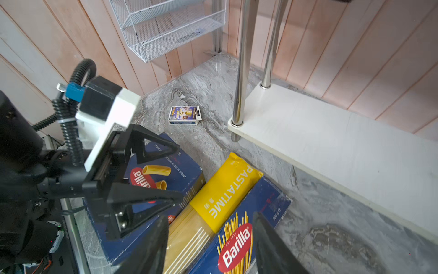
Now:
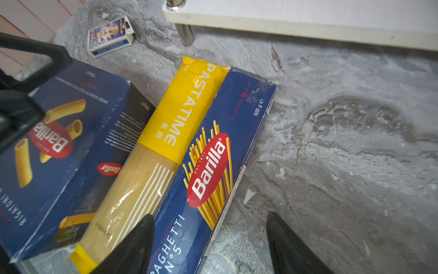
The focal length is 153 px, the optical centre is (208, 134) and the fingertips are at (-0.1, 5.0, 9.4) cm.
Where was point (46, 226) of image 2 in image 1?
[131, 248]
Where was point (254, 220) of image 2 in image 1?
out of view
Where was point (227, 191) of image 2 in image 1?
[245, 268]
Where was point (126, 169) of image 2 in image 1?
[178, 222]
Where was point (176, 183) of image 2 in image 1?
[211, 247]
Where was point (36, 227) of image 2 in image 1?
[126, 247]
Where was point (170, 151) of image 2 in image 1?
[211, 221]
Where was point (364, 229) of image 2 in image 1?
out of view
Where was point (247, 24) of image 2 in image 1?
[279, 155]
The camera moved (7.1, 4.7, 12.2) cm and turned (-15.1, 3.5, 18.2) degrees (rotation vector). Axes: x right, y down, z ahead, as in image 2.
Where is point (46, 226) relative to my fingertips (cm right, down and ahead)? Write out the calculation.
In image 1: (131, 248)
Lens distortion: small
Without the rotation = (131, 248) rotated by (15.1, -3.5, -18.2) degrees = (161, 213)
Disparity in x = 161 - 46 = 115 px
Pixels from centre = 161 - 208 = -47 px
Depth = (focal length * move right - pixels from centre * move ahead) / disparity = (153 * 7.1 - (-47) * 12.2) / 115 = (1086.3 - (-573.4)) / 115 = 1659.7 / 115 = 14.4 cm
Right of the camera ~ -15.2 cm
Down from the camera ~ 8.2 cm
Offset = (right, down, depth) - fingertips = (-15.2, 8.2, 14.4) - (-0.1, 5.0, 9.4) = (-15.1, 3.2, 5.0) cm
Between the fingers? no
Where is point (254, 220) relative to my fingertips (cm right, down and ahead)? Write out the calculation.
In image 1: out of view, so can't triangulate
Depth by eye ~ 18.2 cm
Right of the camera ~ 5.6 cm
Down from the camera ~ 9.7 cm
Offset = (right, down, depth) - fingertips = (5.6, 9.7, 18.2) - (-0.1, 5.0, 9.4) = (5.7, 4.7, 8.8) cm
Between the fingers? no
